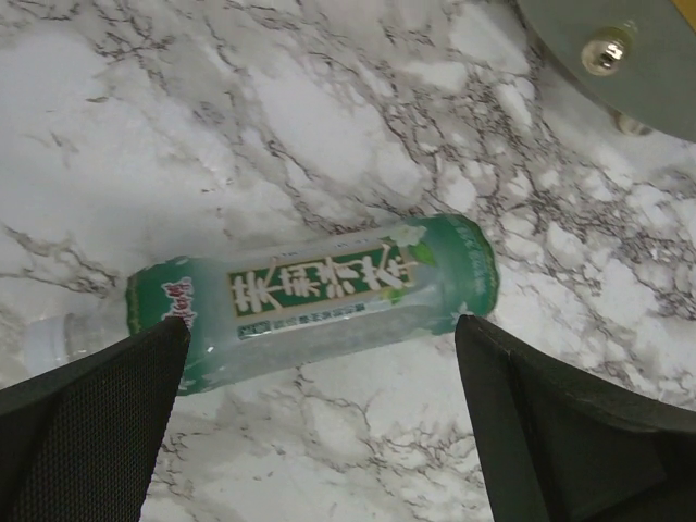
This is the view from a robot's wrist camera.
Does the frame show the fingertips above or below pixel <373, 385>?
Above.

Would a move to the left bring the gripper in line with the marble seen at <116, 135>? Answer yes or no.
yes

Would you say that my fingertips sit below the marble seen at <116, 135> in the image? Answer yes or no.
Yes.

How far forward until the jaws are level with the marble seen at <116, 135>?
Approximately 12.1 centimetres.

